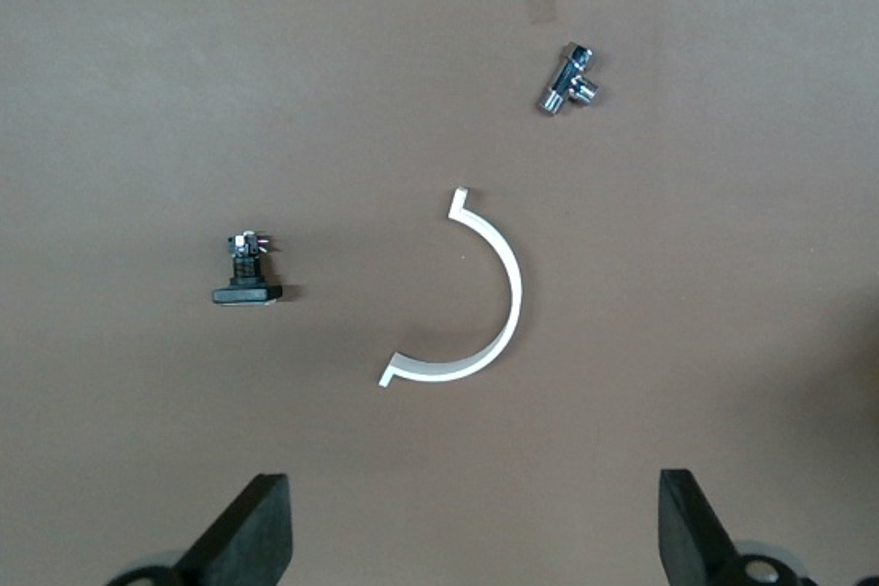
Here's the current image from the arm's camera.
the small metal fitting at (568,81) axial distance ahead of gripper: 36.5 centimeters
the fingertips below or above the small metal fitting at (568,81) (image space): below
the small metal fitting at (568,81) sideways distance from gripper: 5.1 centimeters right
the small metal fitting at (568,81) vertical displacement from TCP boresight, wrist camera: 16.8 centimeters up
